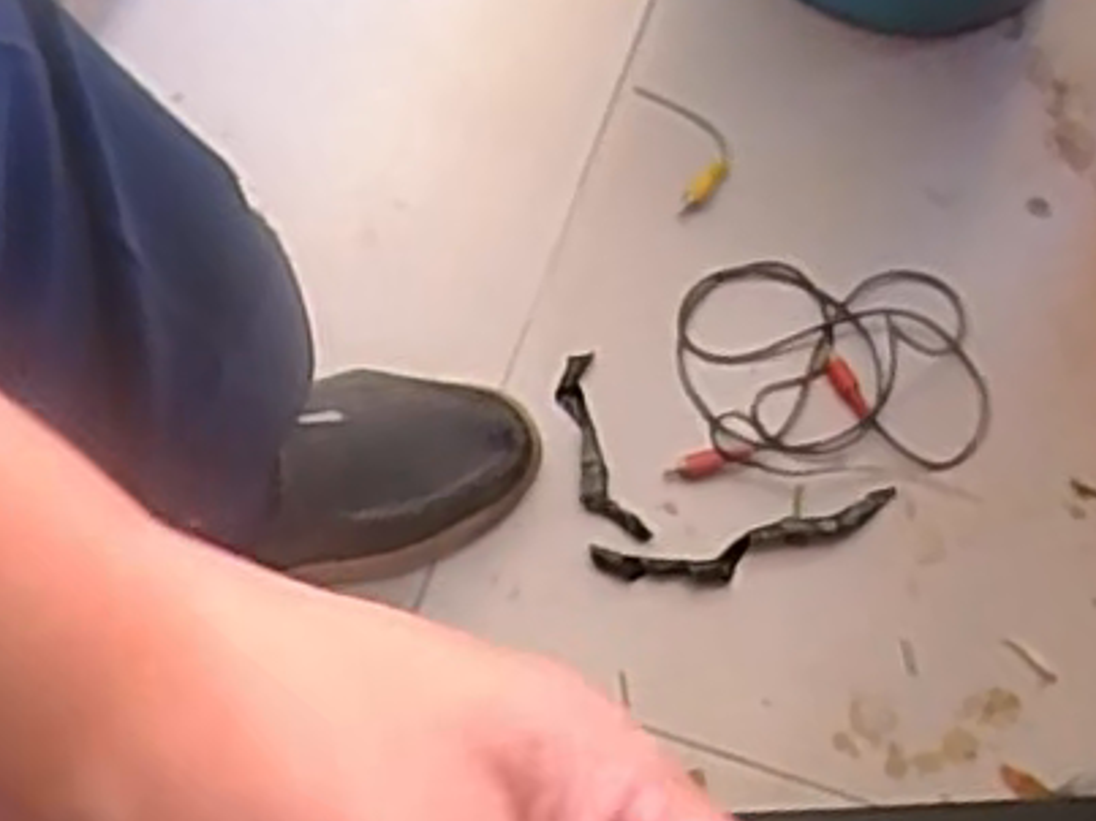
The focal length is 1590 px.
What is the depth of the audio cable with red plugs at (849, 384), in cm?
82.8
